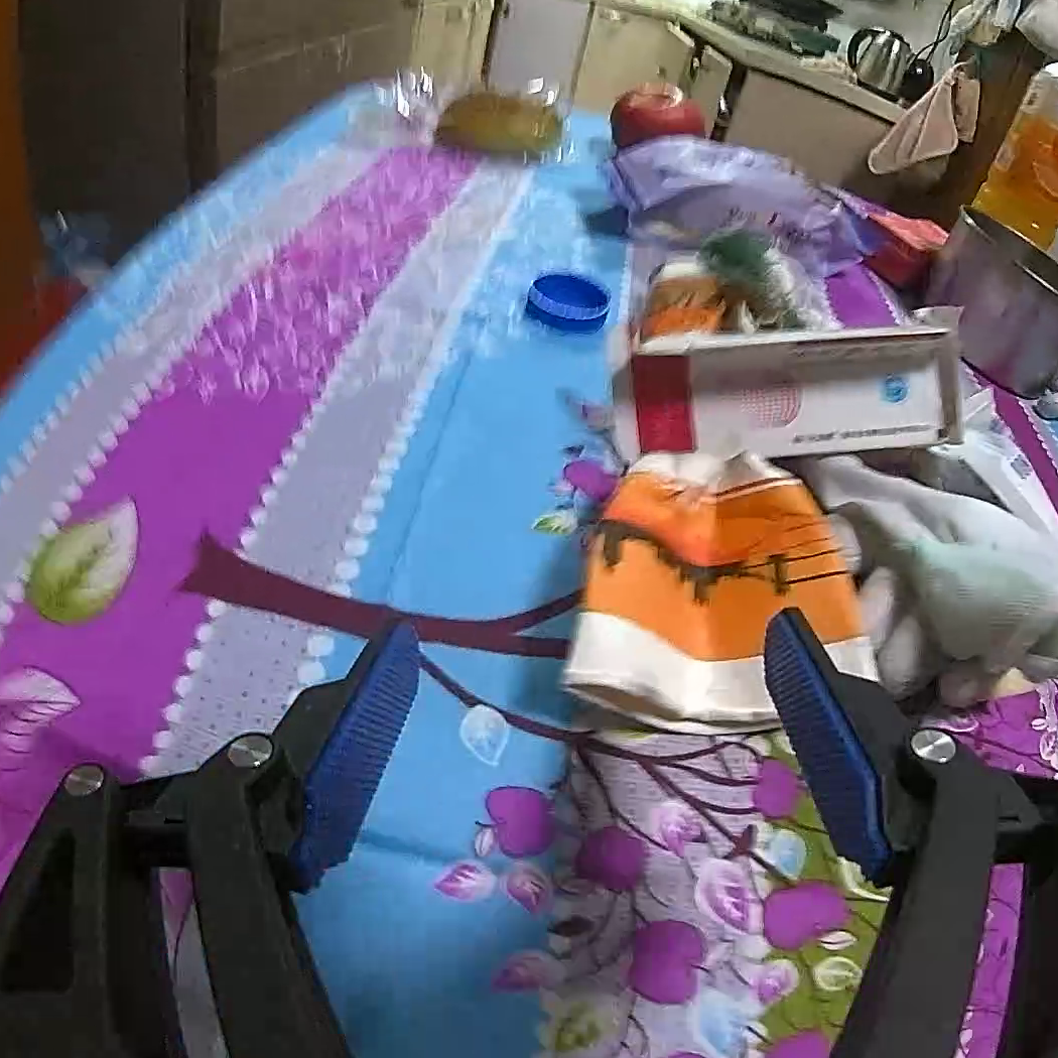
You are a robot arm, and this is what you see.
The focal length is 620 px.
1. Is the blue bottle cap at pixel [567, 299] more than 59 mm wide?
No.
2. So if the purple plastic bag at pixel [717, 188] were to go to where the blue bottle cap at pixel [567, 299] is, what's that move in the camera's left/right, up/down and forward/back? In mm, please.
Left 88 mm, down 88 mm and back 49 mm.
3. hey, quick one: if someone slid the orange-and-white wrapper over to the steel pot at pixel [1015, 307], would it be getting closer to the camera or farther from it?
Farther.
4. Which horizontal direction does the steel pot at pixel [1015, 307] take toward the blue bottle cap at pixel [567, 299] in this image, right or left?
Left.
5. is the blue bottle cap at pixel [567, 299] closer to the camera than the crumpled white cloth at pixel [979, 592] or farther? one word please
Farther.
6. which direction does the orange-and-white wrapper need to be dragged to reach the steel pot at pixel [1015, 307], right or left?
Right.
